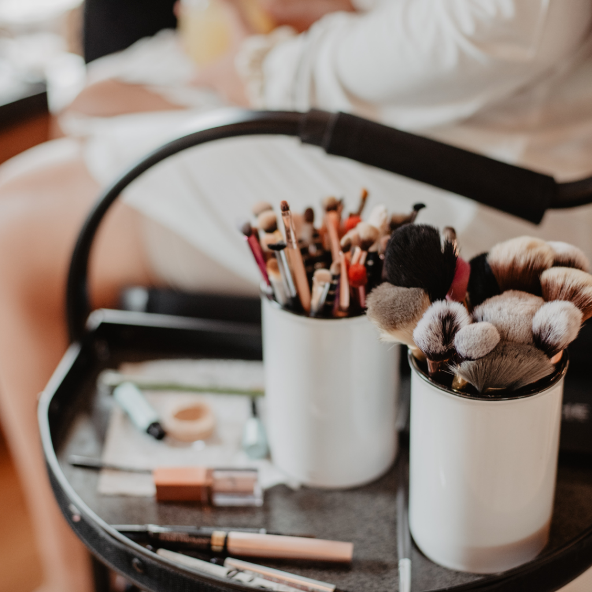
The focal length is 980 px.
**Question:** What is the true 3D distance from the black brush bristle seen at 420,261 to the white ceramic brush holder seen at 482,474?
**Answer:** 14.9 cm

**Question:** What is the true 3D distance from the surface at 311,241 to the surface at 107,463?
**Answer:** 25.9 cm

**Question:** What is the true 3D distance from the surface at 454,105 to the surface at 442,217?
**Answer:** 11.4 cm

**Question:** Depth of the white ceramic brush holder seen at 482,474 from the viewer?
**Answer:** 65.5 cm

